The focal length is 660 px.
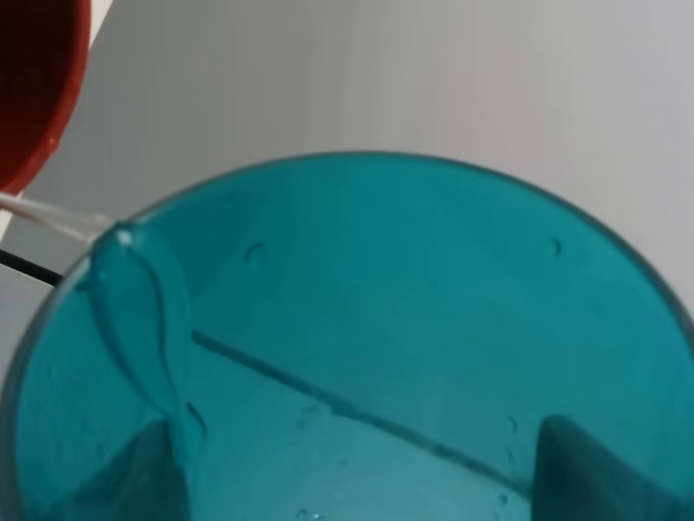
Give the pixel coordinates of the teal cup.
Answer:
[378, 347]

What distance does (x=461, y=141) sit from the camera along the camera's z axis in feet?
1.140

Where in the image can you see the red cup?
(33,88)
